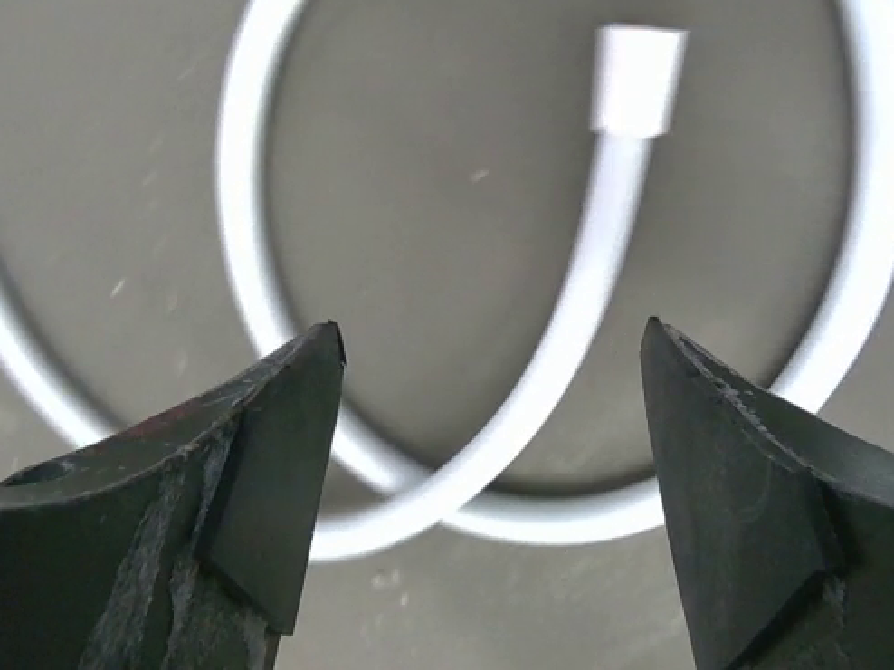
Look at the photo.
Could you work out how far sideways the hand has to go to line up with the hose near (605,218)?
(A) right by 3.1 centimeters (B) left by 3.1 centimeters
A
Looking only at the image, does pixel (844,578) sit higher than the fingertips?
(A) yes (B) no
B
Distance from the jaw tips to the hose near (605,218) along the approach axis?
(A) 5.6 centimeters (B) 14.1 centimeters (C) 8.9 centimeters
A
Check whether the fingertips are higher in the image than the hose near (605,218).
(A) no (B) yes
A
